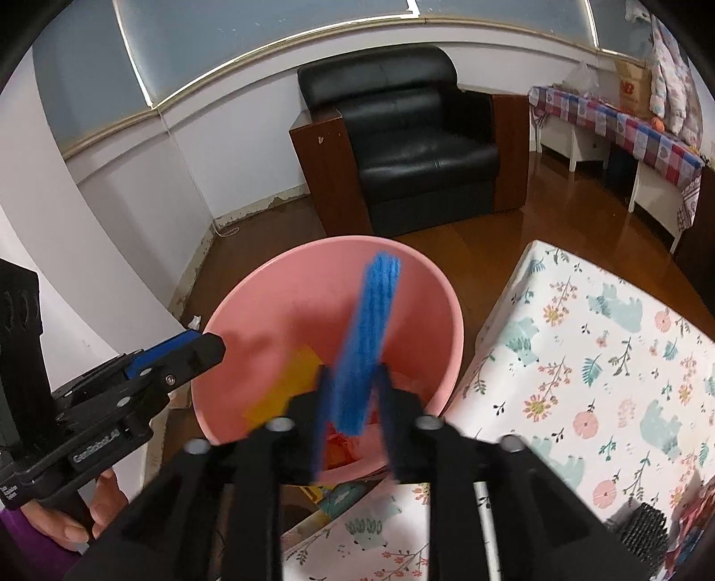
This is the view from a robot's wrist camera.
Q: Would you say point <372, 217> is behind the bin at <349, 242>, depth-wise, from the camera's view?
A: yes
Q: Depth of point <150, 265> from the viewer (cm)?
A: about 101.0 cm
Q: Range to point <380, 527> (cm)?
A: about 12.4 cm
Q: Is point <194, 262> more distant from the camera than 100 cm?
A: yes
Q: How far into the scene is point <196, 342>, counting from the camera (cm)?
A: about 12.7 cm
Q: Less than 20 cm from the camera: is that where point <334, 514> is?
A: no
